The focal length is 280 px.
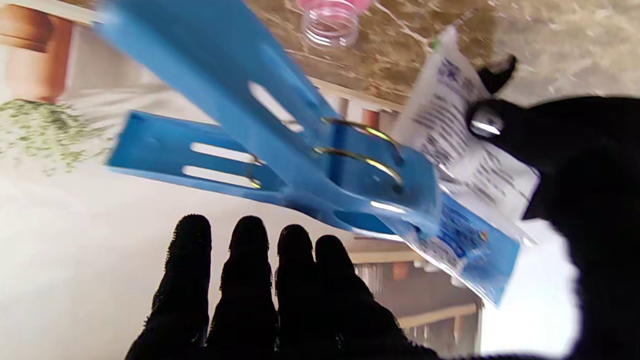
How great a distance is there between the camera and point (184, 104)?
598 mm

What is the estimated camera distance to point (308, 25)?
23.3 cm

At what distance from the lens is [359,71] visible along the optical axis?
58.7cm

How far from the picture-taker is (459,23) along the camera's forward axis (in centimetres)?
40.8

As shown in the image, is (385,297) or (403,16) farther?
(385,297)

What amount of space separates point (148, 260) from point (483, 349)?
120.6cm

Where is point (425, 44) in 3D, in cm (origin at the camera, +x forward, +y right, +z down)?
(46.7, 17.3, -22.2)

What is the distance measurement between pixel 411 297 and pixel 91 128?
0.947m

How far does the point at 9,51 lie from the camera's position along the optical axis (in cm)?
45.0

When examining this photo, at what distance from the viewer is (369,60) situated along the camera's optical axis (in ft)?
1.763

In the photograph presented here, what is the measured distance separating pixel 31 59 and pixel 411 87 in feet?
2.386

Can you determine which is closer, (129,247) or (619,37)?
(619,37)

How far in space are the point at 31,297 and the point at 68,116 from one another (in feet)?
1.073

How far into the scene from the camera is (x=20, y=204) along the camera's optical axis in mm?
467

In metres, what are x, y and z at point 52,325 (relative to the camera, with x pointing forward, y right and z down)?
(0.482, -0.480, 0.262)

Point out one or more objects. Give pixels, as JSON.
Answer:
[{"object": "blue clip", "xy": [278, 150]}]

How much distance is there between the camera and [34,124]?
1.549ft

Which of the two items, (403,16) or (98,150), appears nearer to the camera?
(403,16)
